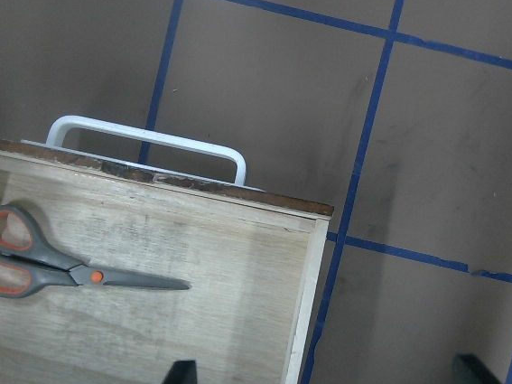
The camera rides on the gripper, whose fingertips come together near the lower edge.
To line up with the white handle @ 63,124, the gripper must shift left.
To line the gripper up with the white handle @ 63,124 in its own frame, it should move 206mm to the left and 115mm up.
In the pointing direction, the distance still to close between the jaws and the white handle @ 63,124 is 206mm.
